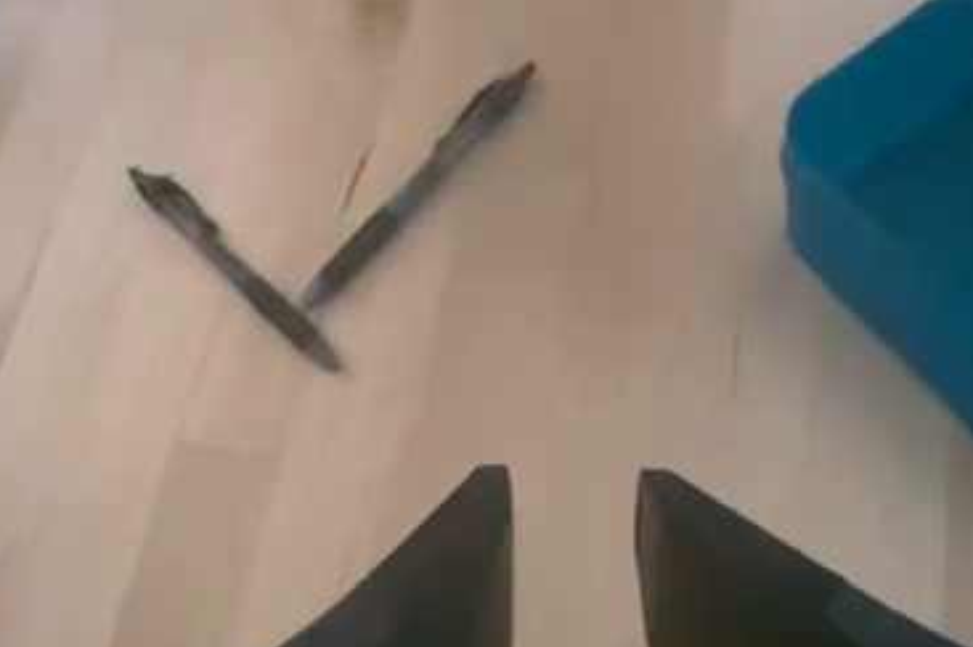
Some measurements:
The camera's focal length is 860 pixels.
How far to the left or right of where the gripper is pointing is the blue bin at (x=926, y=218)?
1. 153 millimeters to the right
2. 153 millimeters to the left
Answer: 1. 153 millimeters to the right
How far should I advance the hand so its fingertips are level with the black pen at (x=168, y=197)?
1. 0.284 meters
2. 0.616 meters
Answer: 1. 0.284 meters
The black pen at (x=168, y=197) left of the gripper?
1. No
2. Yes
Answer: 2. Yes
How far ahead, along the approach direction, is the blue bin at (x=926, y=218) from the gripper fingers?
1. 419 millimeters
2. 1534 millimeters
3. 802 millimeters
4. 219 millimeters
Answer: 4. 219 millimeters
